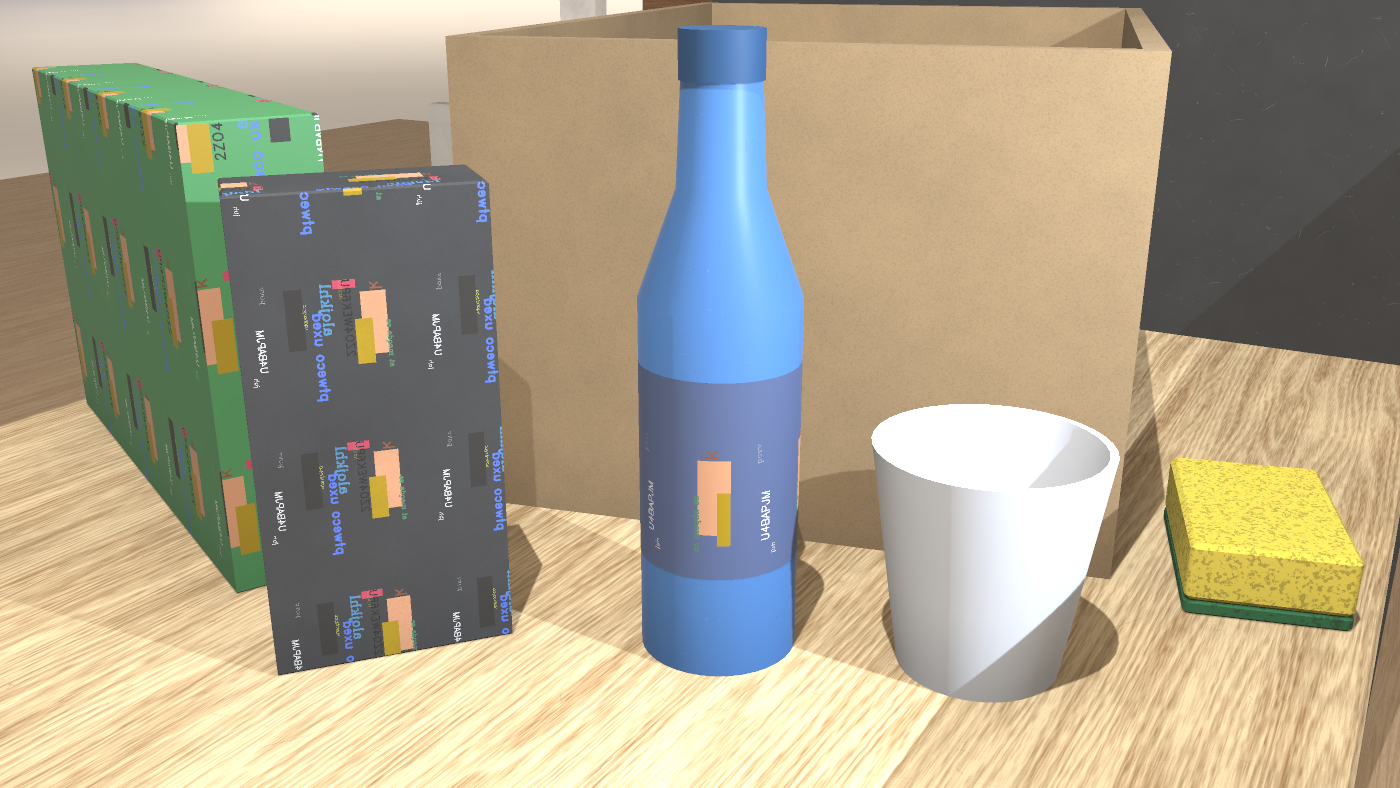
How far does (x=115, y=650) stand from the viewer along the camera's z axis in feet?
1.625

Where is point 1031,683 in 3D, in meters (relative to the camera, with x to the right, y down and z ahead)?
(0.119, 0.104, 0.462)

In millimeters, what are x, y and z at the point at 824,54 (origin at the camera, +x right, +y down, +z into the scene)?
(50, -137, 517)

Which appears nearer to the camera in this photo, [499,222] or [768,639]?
[768,639]

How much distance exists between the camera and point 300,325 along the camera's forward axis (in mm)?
441

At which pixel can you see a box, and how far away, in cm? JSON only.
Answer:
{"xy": [371, 407], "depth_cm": 45.9}

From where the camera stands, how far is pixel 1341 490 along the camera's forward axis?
644 millimetres

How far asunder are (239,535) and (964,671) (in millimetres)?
297

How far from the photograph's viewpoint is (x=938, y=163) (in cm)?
51.8

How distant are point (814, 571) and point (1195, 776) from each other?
0.606 ft

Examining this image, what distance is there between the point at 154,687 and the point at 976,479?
319mm

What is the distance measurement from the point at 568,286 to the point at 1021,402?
0.675ft

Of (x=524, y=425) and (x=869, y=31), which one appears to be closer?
(x=524, y=425)

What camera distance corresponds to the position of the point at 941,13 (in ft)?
2.854

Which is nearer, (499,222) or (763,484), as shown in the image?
(763,484)

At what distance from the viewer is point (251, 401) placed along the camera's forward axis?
1.453 feet

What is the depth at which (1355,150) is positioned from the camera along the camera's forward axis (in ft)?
3.559

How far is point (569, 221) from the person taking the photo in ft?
1.875
